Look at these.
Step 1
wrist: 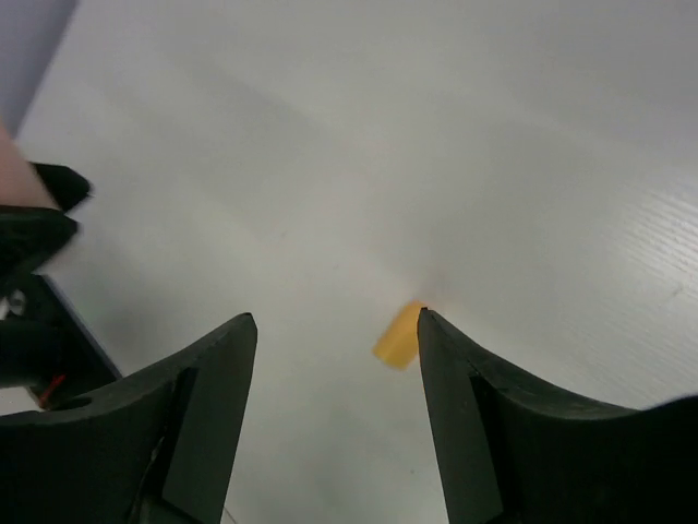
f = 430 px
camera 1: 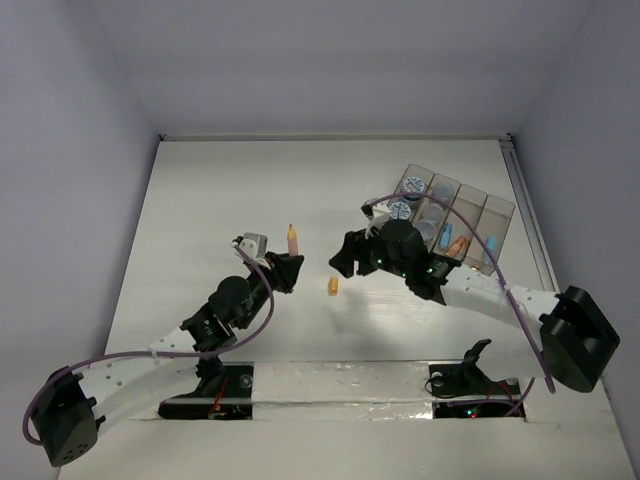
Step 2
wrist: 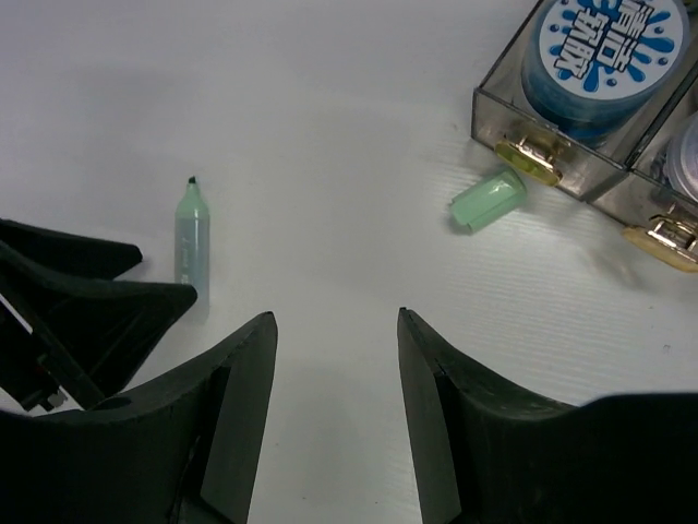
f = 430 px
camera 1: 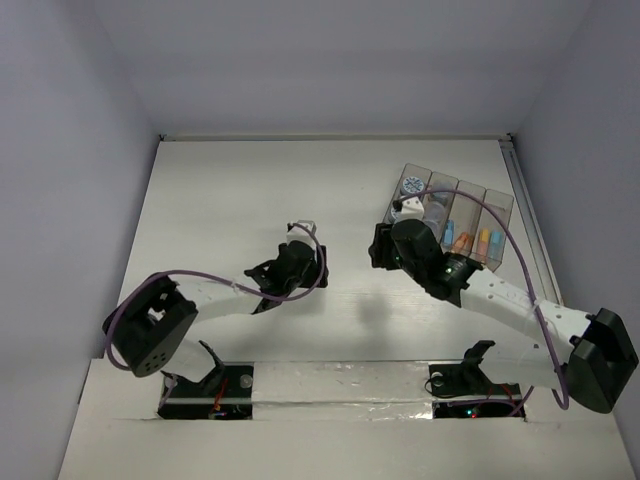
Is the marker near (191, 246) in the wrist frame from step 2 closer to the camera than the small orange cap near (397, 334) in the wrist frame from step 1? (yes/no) No.
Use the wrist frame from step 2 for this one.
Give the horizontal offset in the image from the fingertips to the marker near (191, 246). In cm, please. left by 10.7
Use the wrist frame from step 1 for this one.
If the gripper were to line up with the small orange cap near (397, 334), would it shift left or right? right
